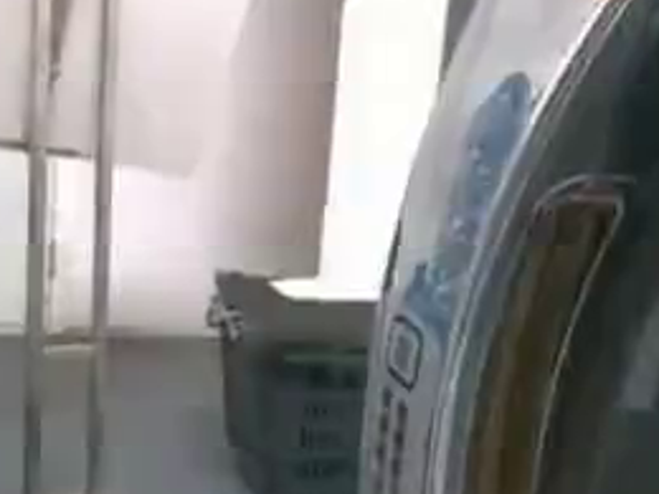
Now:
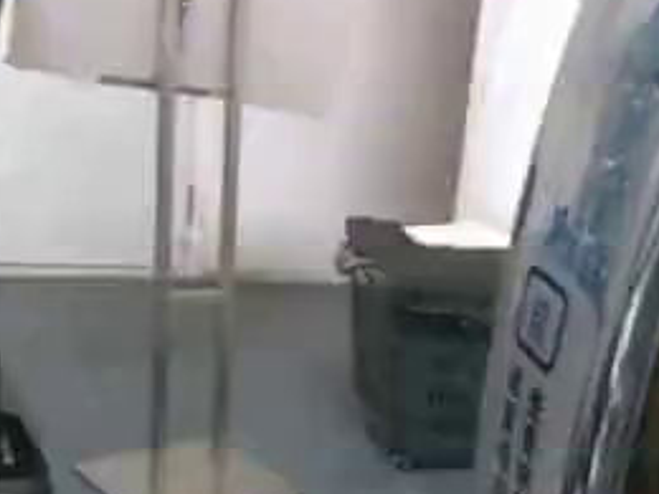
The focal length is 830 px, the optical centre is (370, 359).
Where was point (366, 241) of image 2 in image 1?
[235, 296]
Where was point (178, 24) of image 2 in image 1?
[49, 89]
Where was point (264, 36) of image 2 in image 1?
[134, 101]
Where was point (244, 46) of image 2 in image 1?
[114, 111]
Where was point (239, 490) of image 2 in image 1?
out of view
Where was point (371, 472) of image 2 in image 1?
out of view
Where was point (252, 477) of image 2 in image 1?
out of view
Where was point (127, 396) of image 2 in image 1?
out of view
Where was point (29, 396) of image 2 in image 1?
out of view
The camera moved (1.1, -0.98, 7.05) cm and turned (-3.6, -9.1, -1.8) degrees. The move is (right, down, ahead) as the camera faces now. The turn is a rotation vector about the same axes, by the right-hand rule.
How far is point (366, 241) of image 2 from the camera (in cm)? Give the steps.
Same point in image 1: (235, 296)
Lens distortion: small
Without the rotation = (235, 296) rotated by (3.6, 9.1, 1.8) degrees = (370, 242)
Disparity in x = 370 - 366 = 4 px, too small to triangulate
Estimated depth: about 166.7 cm
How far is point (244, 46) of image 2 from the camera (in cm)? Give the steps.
Same point in image 1: (114, 111)
Lens distortion: small
Without the rotation = (114, 111) rotated by (3.6, 9.1, 1.8) degrees = (257, 57)
Disparity in x = 257 - 244 = 13 px
Pixels from centre = 257 - 370 = -113 px
Depth = (focal length * move right - pixels from centre * move ahead) / disparity = (830 * 1.1 - (-113) * 7.05) / 13 = (913 - (-796.65)) / 13 = 1709.65 / 13 = 131.5 cm
